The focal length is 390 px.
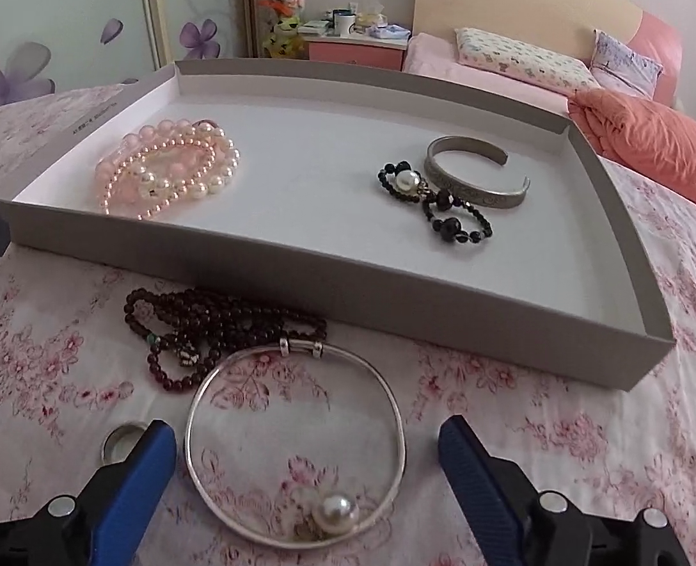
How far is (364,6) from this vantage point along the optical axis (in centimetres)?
168.7

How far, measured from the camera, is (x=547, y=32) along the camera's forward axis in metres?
1.501

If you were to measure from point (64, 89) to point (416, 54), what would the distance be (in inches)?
52.84

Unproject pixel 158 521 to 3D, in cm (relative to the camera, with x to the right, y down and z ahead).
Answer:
(-5.5, 7.0, 9.1)

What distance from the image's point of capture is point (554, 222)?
8.02 inches

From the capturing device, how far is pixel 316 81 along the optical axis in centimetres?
27.7

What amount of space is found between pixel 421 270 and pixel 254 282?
0.234 feet

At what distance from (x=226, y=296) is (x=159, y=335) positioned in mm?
30

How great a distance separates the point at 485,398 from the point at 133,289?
14.8 cm

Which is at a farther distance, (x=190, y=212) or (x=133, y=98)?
(x=133, y=98)

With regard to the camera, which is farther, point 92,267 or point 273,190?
point 273,190

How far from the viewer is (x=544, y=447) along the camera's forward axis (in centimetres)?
11.8

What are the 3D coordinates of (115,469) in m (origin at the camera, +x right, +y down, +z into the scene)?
(-0.055, 0.044, 0.075)

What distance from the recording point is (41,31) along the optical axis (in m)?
0.678

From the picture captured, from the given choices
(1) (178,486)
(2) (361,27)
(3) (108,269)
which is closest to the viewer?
(1) (178,486)

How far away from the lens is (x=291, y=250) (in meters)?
0.121

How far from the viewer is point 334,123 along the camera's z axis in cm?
25.8

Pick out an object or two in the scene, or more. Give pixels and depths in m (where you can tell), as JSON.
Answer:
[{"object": "grey tray", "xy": [323, 294], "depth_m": 0.134}, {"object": "silver cuff", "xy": [476, 169], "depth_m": 0.229}, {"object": "pearl", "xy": [335, 514], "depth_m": 0.093}, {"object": "silver ring", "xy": [119, 435]}, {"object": "black bead bracelet", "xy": [438, 202]}, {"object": "dark red bead strand", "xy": [208, 330]}]
